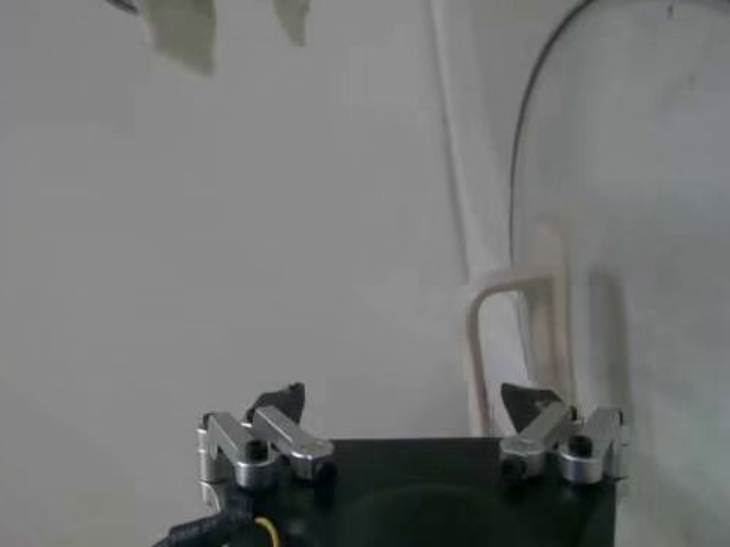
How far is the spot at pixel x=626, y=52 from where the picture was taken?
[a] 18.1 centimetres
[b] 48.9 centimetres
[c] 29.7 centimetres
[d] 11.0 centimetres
a
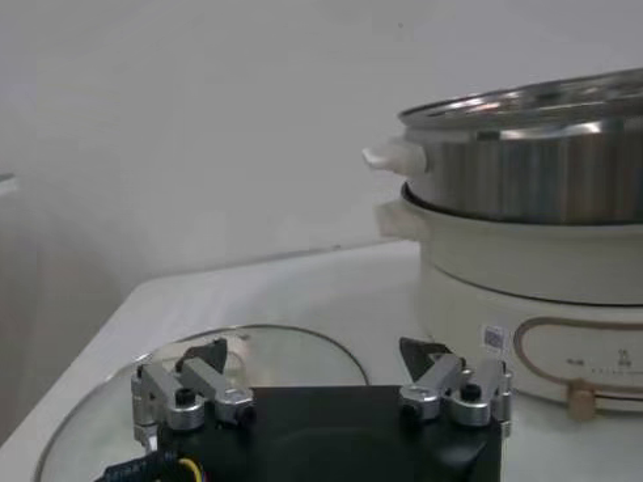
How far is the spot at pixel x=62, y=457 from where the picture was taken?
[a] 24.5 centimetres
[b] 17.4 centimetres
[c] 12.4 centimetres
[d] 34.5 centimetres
d
